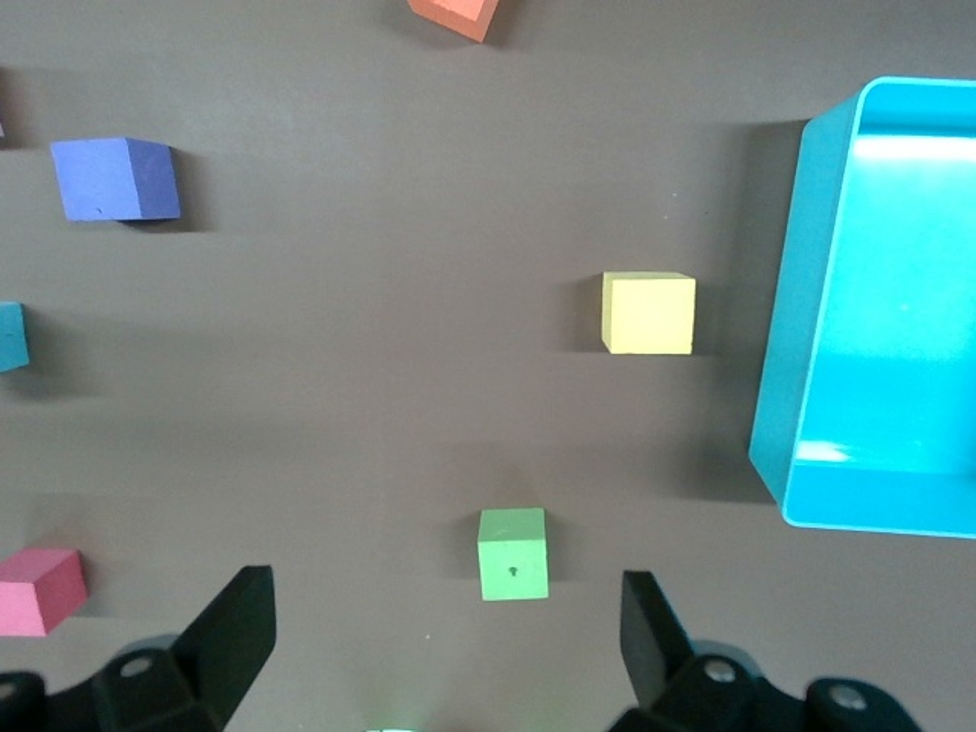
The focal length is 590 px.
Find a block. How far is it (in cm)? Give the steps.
Location: (113, 179)
Edges: (113, 139), (117, 220)
Apparent size = sqrt((117 - 113)**2 + (220 - 139)**2) = 81 px
True size ~ 6.1 cm
Distance = focal length * true size / apparent size = 590 * 6.1 / 81 = 44.4 cm
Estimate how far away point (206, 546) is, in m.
0.609
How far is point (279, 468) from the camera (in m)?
0.582
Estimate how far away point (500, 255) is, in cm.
51.9
